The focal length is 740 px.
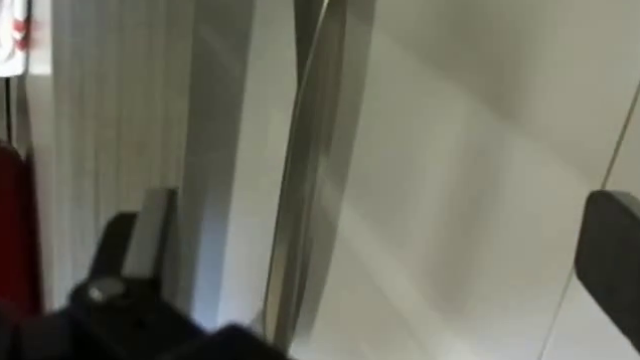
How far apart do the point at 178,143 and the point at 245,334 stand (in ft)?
0.366

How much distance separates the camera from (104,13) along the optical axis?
175 mm

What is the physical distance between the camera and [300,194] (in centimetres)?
23.4

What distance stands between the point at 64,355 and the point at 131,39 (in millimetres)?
97

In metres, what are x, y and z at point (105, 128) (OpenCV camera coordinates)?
(-0.057, -0.014, 0.190)

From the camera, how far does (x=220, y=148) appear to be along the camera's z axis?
0.718 ft

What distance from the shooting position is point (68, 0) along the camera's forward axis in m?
0.170

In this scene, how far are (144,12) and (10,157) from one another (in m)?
0.119

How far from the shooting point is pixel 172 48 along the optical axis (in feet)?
0.615

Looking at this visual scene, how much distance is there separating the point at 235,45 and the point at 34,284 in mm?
108

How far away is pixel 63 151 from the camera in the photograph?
189 millimetres

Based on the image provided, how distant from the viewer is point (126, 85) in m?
0.187

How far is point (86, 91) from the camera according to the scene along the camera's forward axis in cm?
18.3

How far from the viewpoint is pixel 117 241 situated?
0.456ft

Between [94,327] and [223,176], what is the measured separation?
12.1 centimetres

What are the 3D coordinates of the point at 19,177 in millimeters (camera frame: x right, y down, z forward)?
(-112, -1, 265)

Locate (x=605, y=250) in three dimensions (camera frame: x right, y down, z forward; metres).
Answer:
(0.058, 0.014, 0.160)

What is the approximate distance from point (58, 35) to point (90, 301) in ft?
0.289
